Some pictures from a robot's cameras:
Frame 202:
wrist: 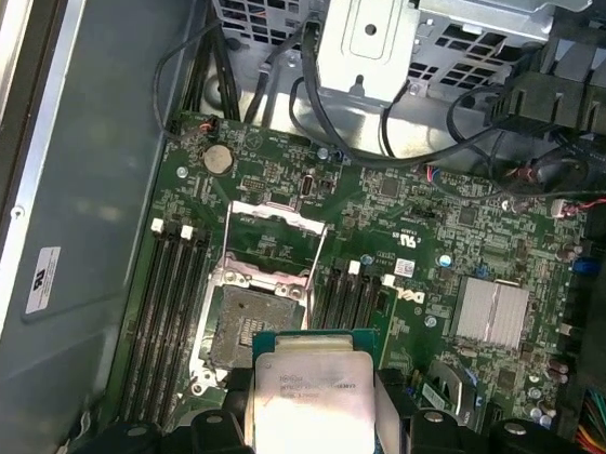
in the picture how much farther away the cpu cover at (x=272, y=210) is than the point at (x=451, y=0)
The cpu cover at (x=272, y=210) sits deeper in the scene than the point at (x=451, y=0), by 6.8 cm.
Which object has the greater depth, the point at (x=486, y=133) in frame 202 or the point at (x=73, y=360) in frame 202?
Checking the point at (x=486, y=133) in frame 202 against the point at (x=73, y=360) in frame 202, the farther from the camera turns out to be the point at (x=486, y=133) in frame 202.
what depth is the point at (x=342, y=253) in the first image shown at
The depth of the point at (x=342, y=253) in the first image shown is 30.5 cm.
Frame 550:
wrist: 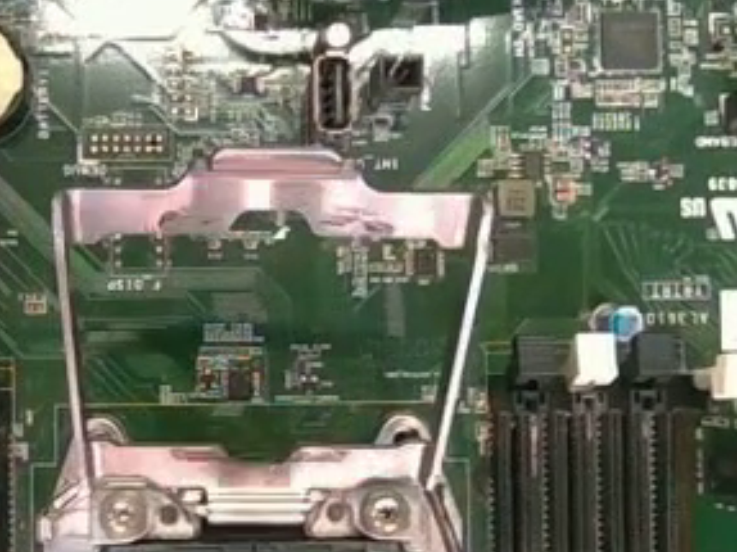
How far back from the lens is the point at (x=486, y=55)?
Seen from the camera, the point at (x=486, y=55) lies at a depth of 19.8 cm.
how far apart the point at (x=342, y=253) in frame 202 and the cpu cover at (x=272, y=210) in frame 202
Taking depth into account, the point at (x=342, y=253) in frame 202 and the cpu cover at (x=272, y=210) in frame 202 are 5.8 cm apart.
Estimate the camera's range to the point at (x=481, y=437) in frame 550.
Looking through the camera, the point at (x=481, y=437) in frame 550 is about 19.0 cm away.
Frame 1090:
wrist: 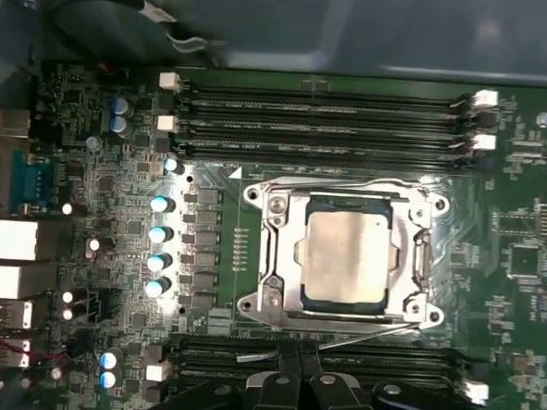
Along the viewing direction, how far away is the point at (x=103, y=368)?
The point at (x=103, y=368) has a depth from the camera of 17.6 cm.
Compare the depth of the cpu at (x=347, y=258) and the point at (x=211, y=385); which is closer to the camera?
Between the cpu at (x=347, y=258) and the point at (x=211, y=385), the one more in the foreground is the point at (x=211, y=385).
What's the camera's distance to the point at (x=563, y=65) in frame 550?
The point at (x=563, y=65) in frame 550 appears at a camera distance of 20.0 cm.
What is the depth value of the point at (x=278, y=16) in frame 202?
In camera coordinates, the point at (x=278, y=16) in frame 202 has a depth of 26.9 cm.
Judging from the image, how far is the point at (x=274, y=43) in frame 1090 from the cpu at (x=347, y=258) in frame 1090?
A string stretched from the point at (x=274, y=43) in frame 1090 to the cpu at (x=347, y=258) in frame 1090 would measure 10.6 cm.
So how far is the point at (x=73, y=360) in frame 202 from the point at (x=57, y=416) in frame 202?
Measured in 3D, the distance from the point at (x=73, y=360) in frame 202 to the point at (x=57, y=416) in frame 202 is 3.5 cm.
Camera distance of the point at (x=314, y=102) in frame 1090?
The z-distance from the camera to the point at (x=314, y=102) in frame 1090 is 18.5 cm.
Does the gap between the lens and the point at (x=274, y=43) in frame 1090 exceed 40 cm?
nope
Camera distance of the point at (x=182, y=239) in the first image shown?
The point at (x=182, y=239) in the first image shown appears at a camera distance of 29.4 cm.
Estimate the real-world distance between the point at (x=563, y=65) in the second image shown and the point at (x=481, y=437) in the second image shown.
As the crow flies, the point at (x=563, y=65) in the second image shown to the point at (x=481, y=437) in the second image shown is 7.1 cm.
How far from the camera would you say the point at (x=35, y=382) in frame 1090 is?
The depth at the point at (x=35, y=382) in frame 1090 is 17.4 cm.
